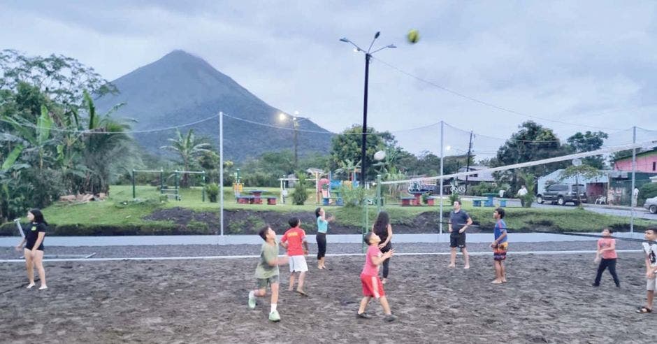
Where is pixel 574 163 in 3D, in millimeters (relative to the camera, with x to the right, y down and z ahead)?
(10565, -345, 18250)

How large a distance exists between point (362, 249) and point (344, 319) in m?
6.13

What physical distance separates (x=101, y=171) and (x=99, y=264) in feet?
25.9

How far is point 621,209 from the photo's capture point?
55.5ft

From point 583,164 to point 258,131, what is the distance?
49.8 ft

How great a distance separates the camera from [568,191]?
19.8 metres

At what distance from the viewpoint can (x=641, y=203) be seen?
17141mm

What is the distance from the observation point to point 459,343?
555 centimetres

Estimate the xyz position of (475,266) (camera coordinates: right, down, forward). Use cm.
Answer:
(378, 243, 1093)

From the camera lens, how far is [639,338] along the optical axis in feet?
18.8

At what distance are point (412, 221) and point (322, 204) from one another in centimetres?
391

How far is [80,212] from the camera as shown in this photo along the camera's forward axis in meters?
16.0

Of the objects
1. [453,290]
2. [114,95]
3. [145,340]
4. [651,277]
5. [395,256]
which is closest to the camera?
[145,340]

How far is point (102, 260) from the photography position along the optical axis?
456 inches

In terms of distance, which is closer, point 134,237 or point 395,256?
point 395,256

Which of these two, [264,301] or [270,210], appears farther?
[270,210]

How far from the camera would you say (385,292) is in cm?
823

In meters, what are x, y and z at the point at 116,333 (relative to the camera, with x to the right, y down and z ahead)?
(-2.96, 2.24, 5.93)

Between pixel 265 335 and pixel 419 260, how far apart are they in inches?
272

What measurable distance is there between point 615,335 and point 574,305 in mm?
1555

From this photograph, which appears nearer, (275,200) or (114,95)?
(275,200)

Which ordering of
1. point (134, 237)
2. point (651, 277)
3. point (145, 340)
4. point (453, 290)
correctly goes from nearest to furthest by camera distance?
1. point (145, 340)
2. point (651, 277)
3. point (453, 290)
4. point (134, 237)

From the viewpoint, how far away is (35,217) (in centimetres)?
828
